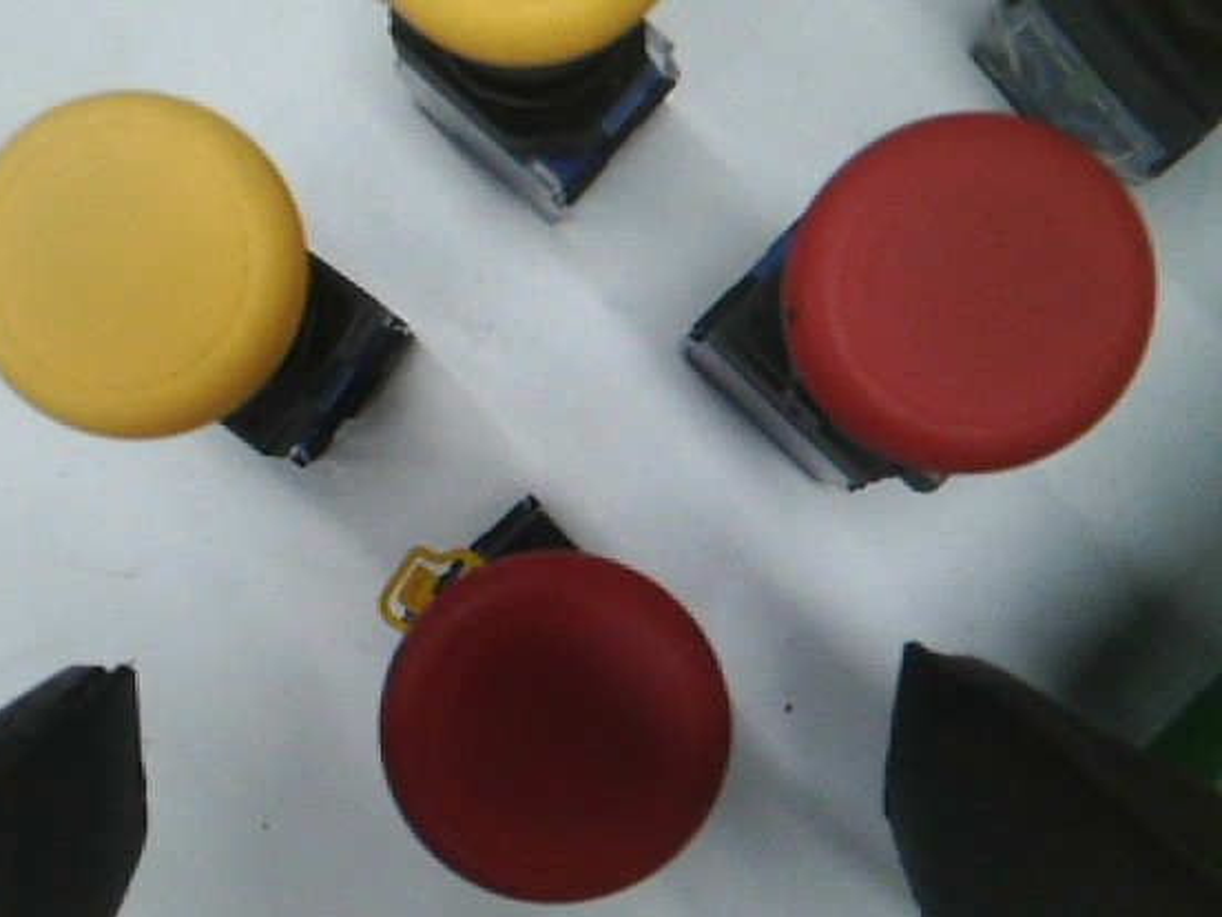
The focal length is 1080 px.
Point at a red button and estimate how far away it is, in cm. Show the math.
Position in the image: (554, 707)
Edges: (381, 726), (729, 726)
Size in the image = 729 - 381 = 348 px
True size ≈ 3.8 cm
Depth = focal length × true size / size in the image = 1080 × 3.8 / 348 = 11.8 cm
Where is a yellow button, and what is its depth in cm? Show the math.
Position in the image: (131, 260)
Edges: (135, 94), (135, 435)
Size in the image = 435 - 94 = 341 px
True size ≈ 3.7 cm
Depth = focal length × true size / size in the image = 1080 × 3.7 / 341 = 11.7 cm
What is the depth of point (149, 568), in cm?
19.3
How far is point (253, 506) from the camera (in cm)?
19.3
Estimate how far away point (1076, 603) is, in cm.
18.6
